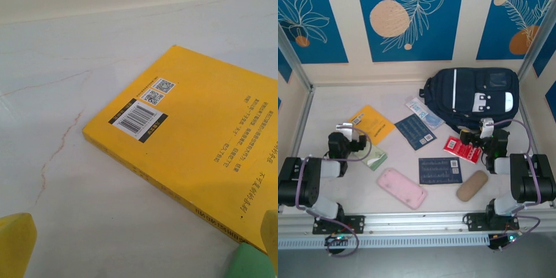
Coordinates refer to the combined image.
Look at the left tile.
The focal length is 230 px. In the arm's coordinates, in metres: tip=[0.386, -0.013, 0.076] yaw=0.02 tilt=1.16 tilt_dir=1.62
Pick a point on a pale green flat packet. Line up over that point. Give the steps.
Pale green flat packet: at (245, 264)
Going straight down, the gripper lands at: (154, 255)
Gap right in the picture ≈ 0.049 m
Gap up in the picture ≈ -0.008 m
Picture right, in the arm's axes = (cos(yaw), sin(yaw)) = (cos(0.02), sin(0.02)) = (1.000, 0.020)
Picture up, in the arm's axes = (-sin(yaw), cos(yaw)) = (-0.020, 1.000)
Move = gap right · picture right + gap up · picture up = 0.049 · (1.000, 0.020) + (-0.008) · (-0.020, 1.000) = (0.049, -0.007) m
New position = tip + move = (0.386, -0.013) + (0.049, -0.007) = (0.435, -0.020) m
Length of the move = √(0.049² + (-0.007)²) = 0.049 m
Lined up before the move (within 0.02 m)? 0.049 ≥ 0.02, so no
